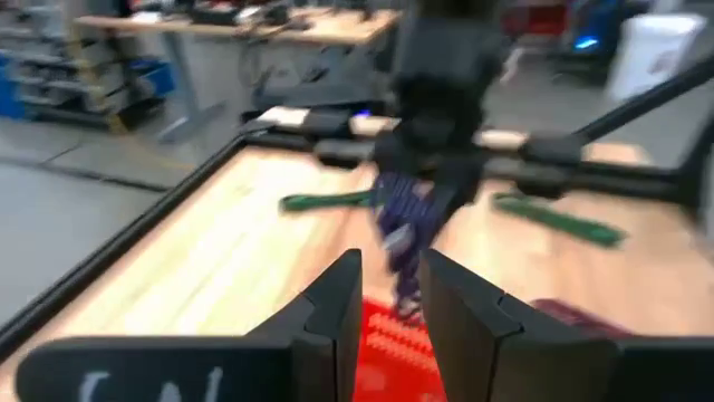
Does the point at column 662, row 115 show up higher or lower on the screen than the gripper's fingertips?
higher
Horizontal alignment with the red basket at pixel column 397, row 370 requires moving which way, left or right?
right
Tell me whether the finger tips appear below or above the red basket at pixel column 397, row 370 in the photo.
above
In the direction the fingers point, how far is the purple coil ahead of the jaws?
~0.110 meters
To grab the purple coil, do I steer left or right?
right
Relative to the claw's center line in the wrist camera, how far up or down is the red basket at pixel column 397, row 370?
down 0.203 meters
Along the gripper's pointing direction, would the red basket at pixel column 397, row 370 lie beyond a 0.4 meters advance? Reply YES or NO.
NO
